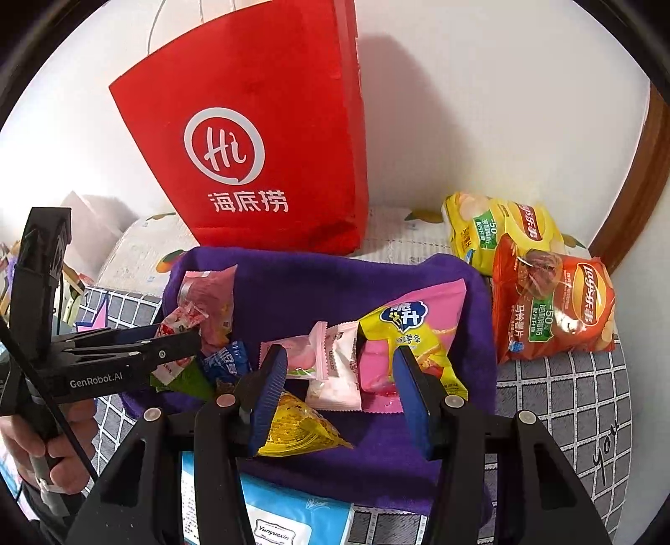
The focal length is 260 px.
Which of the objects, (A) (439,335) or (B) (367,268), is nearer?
(A) (439,335)

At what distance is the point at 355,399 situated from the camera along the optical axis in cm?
18.4

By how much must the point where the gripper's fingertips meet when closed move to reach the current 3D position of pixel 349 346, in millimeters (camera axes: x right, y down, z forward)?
(7, 13, 78)

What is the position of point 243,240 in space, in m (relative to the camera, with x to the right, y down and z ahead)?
(-0.116, -0.054, 0.292)

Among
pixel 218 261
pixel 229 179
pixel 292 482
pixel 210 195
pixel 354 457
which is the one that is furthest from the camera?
pixel 218 261

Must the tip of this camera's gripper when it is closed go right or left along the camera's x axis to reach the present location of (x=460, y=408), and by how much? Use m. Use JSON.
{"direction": "right", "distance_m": 0.038}

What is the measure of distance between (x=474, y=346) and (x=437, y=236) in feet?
0.548

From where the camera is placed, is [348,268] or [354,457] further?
[348,268]

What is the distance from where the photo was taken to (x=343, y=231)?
261 mm

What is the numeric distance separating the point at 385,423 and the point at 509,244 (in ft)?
0.675

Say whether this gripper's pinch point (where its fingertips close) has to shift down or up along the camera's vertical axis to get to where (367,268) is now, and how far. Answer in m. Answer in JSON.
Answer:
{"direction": "up", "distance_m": 0.053}

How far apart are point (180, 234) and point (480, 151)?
468 mm

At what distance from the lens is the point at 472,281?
0.218 metres

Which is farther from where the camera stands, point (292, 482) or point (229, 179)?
point (229, 179)

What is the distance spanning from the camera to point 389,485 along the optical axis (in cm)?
15.8

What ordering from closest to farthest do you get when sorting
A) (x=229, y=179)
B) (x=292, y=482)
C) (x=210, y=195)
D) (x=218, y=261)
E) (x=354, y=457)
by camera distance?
(x=292, y=482)
(x=354, y=457)
(x=229, y=179)
(x=210, y=195)
(x=218, y=261)

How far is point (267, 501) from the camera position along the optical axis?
0.118m

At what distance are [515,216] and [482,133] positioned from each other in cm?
11.1

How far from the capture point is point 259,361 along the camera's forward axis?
228 millimetres

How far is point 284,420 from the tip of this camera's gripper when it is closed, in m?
0.072

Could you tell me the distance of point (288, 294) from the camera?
26.9 centimetres

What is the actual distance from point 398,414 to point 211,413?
0.554ft

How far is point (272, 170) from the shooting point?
0.664 feet

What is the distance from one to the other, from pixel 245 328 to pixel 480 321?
0.743 feet

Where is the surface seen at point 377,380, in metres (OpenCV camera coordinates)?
(0.028, 0.072, 0.186)

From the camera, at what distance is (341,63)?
123 millimetres

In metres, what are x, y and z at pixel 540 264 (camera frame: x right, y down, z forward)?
(0.187, -0.019, 0.186)
